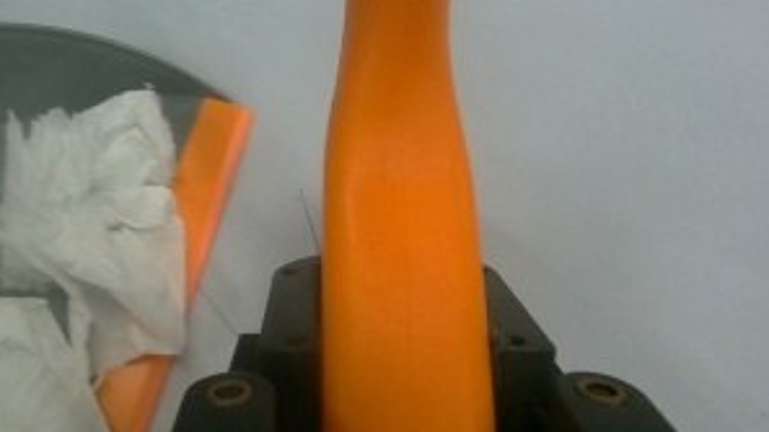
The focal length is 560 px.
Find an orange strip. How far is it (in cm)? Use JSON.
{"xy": [410, 422], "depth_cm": 7.4}
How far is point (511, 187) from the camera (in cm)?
17.0
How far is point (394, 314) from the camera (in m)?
0.079
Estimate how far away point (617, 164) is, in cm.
17.1
